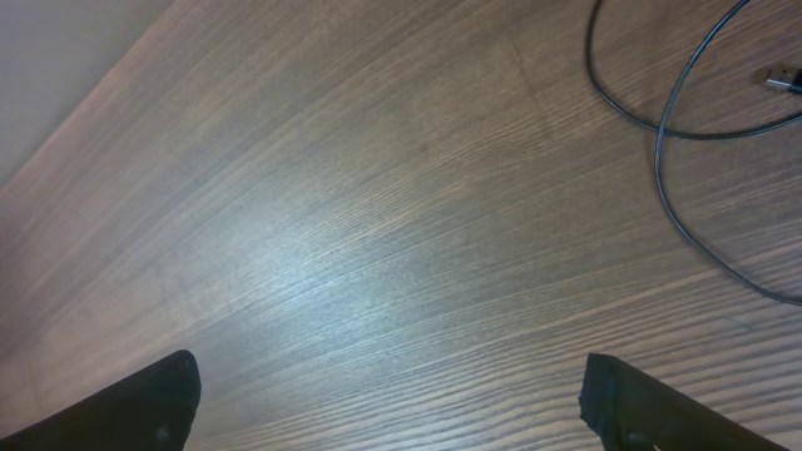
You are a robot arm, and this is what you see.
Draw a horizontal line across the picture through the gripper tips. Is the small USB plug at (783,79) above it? yes
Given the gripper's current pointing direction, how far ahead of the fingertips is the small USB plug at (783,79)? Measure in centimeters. 19.6 cm
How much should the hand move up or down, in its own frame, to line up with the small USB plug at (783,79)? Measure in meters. 0.049 m up
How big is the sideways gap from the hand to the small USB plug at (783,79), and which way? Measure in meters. 0.240 m to the right
